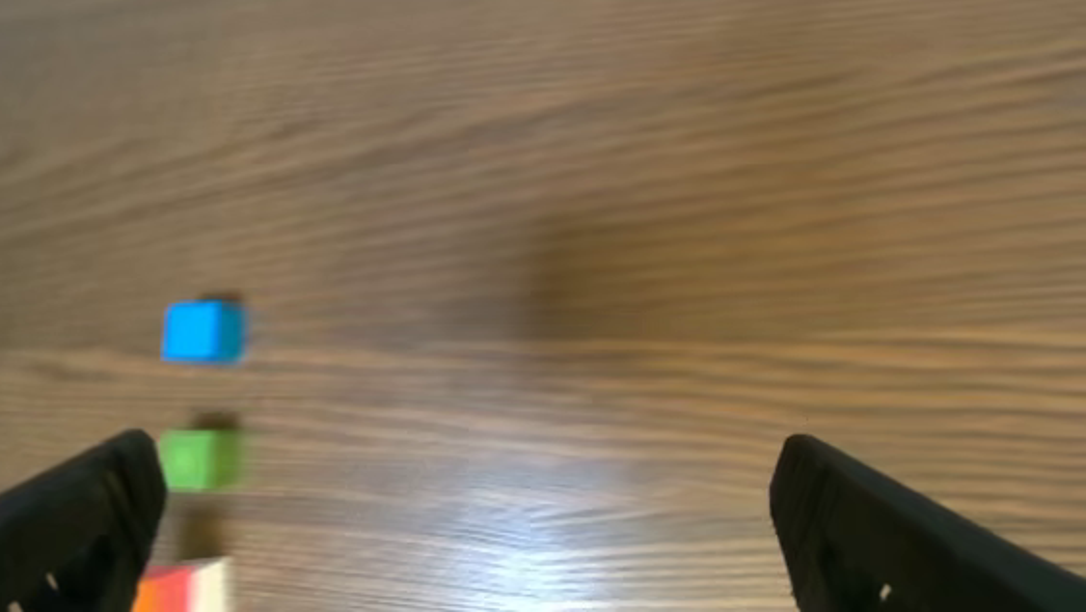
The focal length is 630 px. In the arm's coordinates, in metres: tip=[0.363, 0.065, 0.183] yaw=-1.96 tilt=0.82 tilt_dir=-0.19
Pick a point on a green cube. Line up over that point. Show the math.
Green cube: at (201, 454)
Where the gripper would land: (554, 469)
Offset right in the image ≈ -0.167 m
Offset up in the image ≈ 0.001 m
Image right, in the arm's axes = (cos(yaw), sin(yaw)) = (cos(-1.96), sin(-1.96)) = (-0.379, -0.925)
Image up, in the arm's axes = (-sin(yaw), cos(yaw)) = (0.925, -0.379)
Move = offset right * image right + offset up * image up = -0.167 * (-0.379, -0.925) + 0.001 * (0.925, -0.379) = (0.064, 0.154) m
New position = tip + move = (0.363, 0.065) + (0.064, 0.154) = (0.427, 0.219) m
Distance to move = sqrt(0.064^2 + 0.154^2) = 0.167 m
Lined up to begin with (within 0.02 m)? 0.167 >= 0.02, so no
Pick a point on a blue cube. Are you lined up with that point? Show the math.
Blue cube: at (205, 323)
Where the gripper would land: (554, 469)
Offset right in the image ≈ -0.171 m
Offset up in the image ≈ 0.064 m
Image right, in the arm's axes = (cos(yaw), sin(yaw)) = (cos(-1.96), sin(-1.96)) = (-0.379, -0.925)
Image up, in the arm's axes = (-sin(yaw), cos(yaw)) = (0.925, -0.379)
Move = offset right * image right + offset up * image up = -0.171 * (-0.379, -0.925) + 0.064 * (0.925, -0.379) = (0.124, 0.134) m
New position = tip + move = (0.363, 0.065) + (0.124, 0.134) = (0.487, 0.199) m
Distance to move = sqrt(0.124^2 + 0.134^2) = 0.183 m
Lined up (within 0.02 m)? 0.183 >= 0.02, so no
